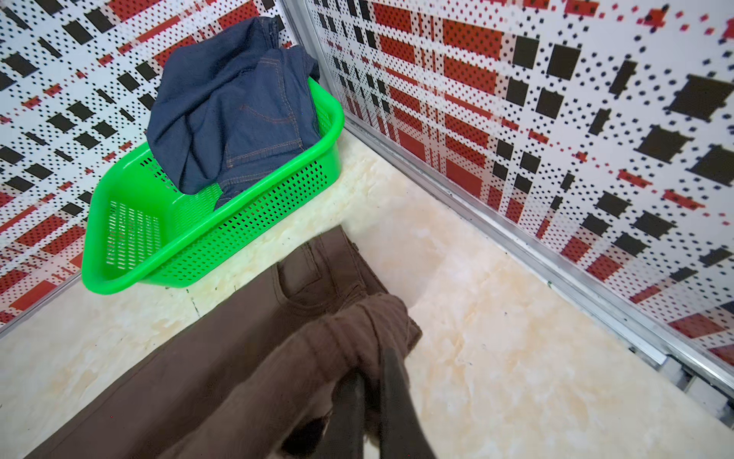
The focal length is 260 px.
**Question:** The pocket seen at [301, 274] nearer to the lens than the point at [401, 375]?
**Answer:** No

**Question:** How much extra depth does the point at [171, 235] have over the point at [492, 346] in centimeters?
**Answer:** 19.8 centimeters

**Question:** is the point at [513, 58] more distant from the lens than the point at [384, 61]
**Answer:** No

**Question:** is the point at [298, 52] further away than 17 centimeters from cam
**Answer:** Yes

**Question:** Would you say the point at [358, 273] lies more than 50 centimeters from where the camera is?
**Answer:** No

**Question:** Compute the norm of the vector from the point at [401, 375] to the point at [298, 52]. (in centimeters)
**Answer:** 46.8 centimeters

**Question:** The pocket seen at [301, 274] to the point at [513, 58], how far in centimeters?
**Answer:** 31.3 centimeters

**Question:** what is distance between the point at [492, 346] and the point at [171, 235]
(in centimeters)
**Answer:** 52.2 centimeters

